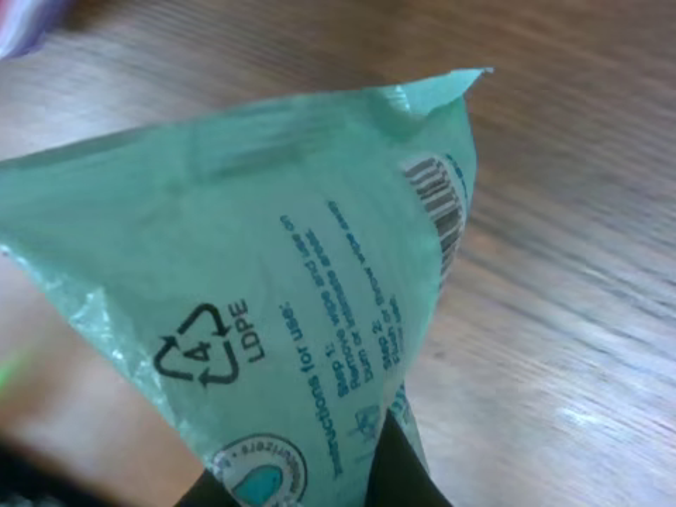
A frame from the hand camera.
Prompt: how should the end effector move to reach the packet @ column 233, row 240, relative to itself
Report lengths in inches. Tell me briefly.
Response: Should be 0.4 in left, 1.9 in up and 0.7 in back.

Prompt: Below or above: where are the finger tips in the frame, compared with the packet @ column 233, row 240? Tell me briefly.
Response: The finger tips appear below the packet @ column 233, row 240 in the frame.

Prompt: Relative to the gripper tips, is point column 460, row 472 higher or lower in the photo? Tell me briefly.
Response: Point column 460, row 472 is lower in the photo.

